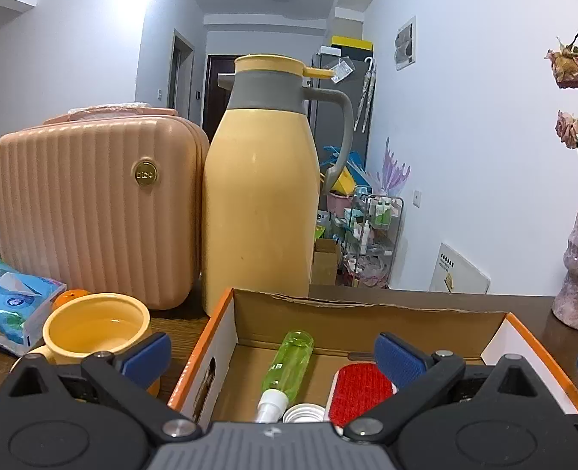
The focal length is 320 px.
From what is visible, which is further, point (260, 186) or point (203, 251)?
point (203, 251)

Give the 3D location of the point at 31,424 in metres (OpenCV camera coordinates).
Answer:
(-0.055, 0.040, 0.043)

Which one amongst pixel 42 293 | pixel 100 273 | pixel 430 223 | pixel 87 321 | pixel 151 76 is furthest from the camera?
pixel 151 76

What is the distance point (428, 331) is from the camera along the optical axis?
1.040 ft

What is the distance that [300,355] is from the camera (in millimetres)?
286

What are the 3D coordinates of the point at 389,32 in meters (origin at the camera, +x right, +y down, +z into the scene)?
(0.827, -1.642, 2.123)

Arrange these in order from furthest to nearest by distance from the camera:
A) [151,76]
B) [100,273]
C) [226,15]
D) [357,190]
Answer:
[226,15] > [151,76] > [357,190] > [100,273]

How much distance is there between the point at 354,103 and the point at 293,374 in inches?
111.43

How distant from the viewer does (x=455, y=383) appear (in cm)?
8.1

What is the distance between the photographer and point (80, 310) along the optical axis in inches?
9.50

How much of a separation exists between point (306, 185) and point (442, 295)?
1.058 feet

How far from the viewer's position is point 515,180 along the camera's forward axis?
896 millimetres

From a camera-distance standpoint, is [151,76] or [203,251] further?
[151,76]

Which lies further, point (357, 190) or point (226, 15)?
point (226, 15)

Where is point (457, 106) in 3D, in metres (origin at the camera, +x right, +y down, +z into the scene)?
(0.797, -0.617, 1.280)

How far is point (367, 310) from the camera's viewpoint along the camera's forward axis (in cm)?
31.4

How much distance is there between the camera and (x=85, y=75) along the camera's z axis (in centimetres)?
204.1

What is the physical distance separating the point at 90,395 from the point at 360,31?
12.557ft

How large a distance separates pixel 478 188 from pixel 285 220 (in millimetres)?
1121

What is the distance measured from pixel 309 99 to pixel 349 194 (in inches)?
82.49

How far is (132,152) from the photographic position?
297 millimetres

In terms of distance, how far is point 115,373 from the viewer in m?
0.076

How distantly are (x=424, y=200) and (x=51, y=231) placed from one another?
5.550 ft
